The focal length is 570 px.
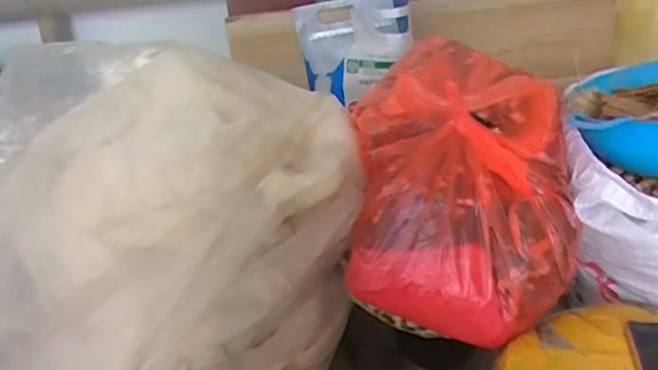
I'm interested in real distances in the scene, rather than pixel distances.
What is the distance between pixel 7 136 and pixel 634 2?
123.8cm

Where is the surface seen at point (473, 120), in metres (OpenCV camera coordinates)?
(0.175, -0.079, 0.689)

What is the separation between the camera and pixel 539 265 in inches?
25.98

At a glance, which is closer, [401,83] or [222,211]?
[222,211]

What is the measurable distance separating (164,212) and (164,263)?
0.084m

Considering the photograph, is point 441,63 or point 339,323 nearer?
point 441,63

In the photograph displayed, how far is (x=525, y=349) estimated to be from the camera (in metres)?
0.651

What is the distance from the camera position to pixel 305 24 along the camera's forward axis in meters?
1.083

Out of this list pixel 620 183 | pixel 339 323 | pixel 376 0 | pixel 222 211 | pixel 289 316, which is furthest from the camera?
pixel 376 0

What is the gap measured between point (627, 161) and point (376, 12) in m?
0.527

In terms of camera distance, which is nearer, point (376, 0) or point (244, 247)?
point (244, 247)

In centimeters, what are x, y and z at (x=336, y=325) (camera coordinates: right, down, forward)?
(1.0, 20.6, 83.2)

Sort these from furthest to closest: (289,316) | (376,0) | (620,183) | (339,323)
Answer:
(376,0), (339,323), (289,316), (620,183)

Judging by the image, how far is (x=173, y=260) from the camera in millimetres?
543

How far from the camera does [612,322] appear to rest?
66.9 centimetres

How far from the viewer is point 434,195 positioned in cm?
66.2

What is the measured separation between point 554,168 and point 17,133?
0.631m

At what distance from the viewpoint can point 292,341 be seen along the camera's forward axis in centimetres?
75.8

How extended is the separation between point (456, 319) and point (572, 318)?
150 mm

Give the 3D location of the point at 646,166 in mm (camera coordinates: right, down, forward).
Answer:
(393, -23, 705)

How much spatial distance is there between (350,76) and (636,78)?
0.460m

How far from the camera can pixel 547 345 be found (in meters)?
0.650

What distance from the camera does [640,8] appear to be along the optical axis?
1228 millimetres
